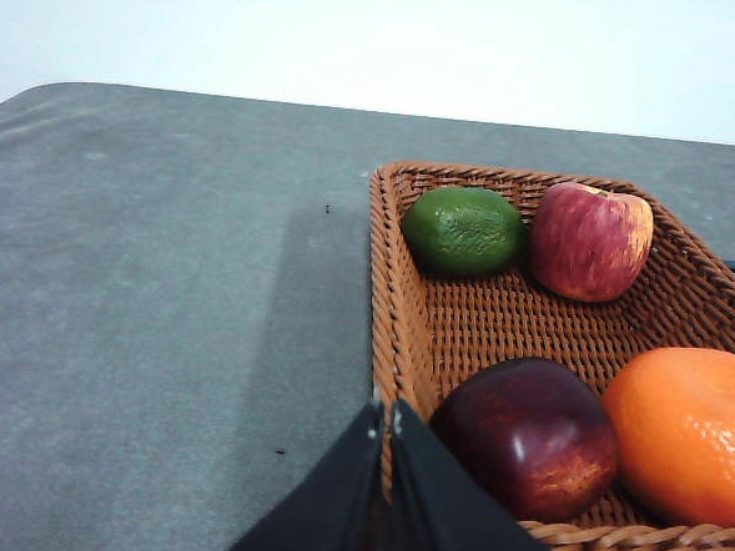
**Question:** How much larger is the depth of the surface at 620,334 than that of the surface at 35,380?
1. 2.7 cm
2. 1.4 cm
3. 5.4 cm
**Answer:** 3.

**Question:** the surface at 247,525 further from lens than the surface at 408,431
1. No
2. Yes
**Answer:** 2.

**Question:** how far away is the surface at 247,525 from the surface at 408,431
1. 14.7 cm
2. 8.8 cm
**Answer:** 1.

